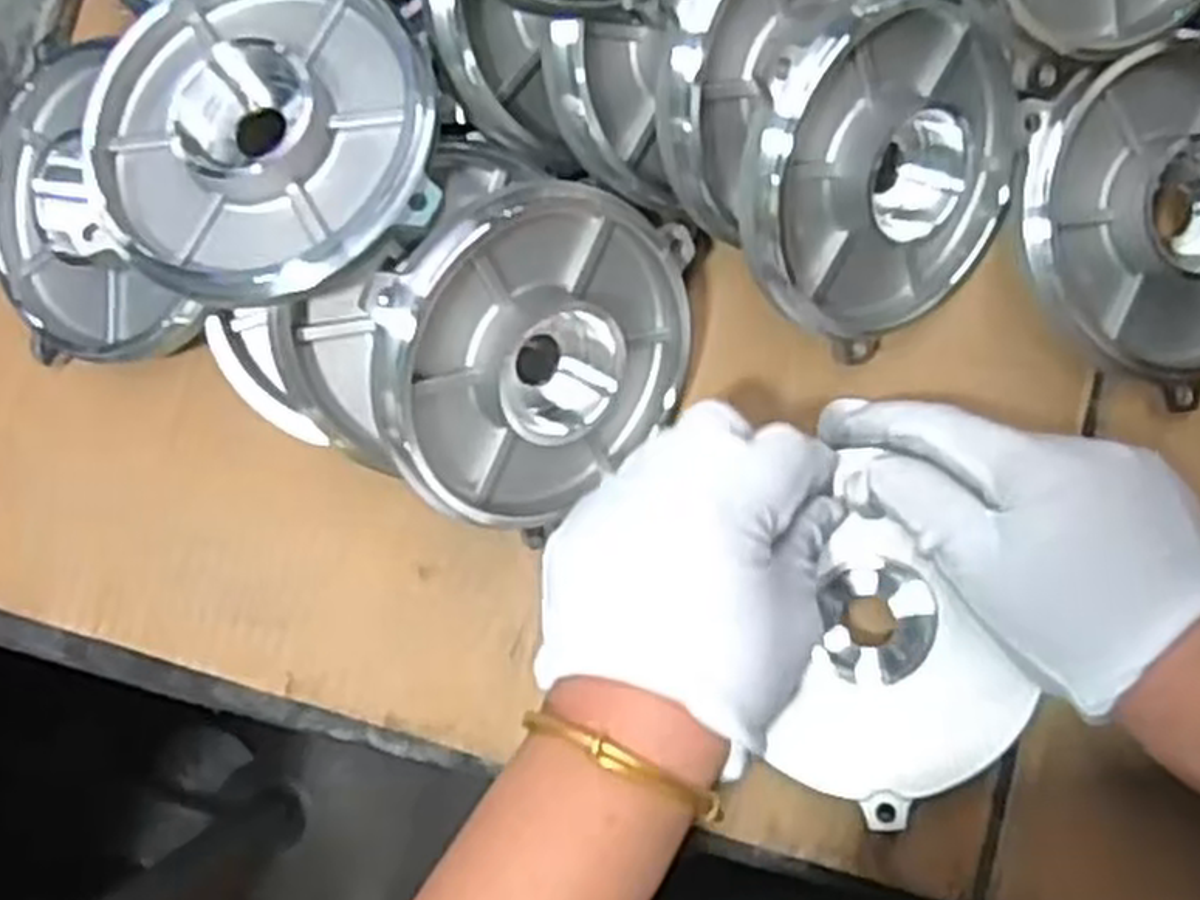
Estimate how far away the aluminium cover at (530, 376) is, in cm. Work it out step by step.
Edges: (533, 180), (533, 532)
True size ≈ 11.4 cm
Apparent size = 532 - 180 = 352 px
Focal length ≈ 1140 px
Distance = focal length · true size / apparent size = 1140 · 11.4 / 352 = 36.9 cm
